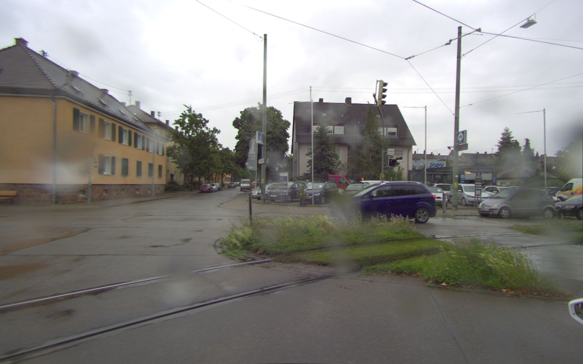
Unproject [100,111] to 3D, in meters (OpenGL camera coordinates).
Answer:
(-14.97, 5.42, -23.17)

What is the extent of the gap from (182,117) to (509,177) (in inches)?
2096

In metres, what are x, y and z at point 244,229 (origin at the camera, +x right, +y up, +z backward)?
(-1.12, -1.01, -6.90)

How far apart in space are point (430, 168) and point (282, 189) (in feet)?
110

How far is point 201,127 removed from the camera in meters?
44.5

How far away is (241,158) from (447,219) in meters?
32.8

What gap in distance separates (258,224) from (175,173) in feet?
165

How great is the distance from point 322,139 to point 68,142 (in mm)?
24096

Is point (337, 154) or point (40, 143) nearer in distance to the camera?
point (40, 143)

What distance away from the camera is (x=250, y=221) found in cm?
741

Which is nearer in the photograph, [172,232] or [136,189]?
[172,232]

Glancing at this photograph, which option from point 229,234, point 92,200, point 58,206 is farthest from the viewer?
point 92,200

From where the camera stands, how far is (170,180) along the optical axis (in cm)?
4485

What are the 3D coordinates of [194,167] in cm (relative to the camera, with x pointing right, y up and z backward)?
(-1619, 261, -4862)

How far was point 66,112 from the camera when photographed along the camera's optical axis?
762 inches

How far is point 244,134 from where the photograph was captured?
121 feet

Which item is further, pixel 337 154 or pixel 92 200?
pixel 337 154

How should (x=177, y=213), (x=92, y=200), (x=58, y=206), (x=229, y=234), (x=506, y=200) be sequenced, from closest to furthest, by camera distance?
(x=229, y=234) < (x=177, y=213) < (x=506, y=200) < (x=58, y=206) < (x=92, y=200)

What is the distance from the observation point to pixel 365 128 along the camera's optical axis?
37141mm

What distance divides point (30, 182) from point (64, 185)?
5.91 feet

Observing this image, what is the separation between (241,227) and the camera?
23.6 ft

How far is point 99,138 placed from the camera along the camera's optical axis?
76.7ft

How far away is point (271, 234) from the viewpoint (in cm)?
713
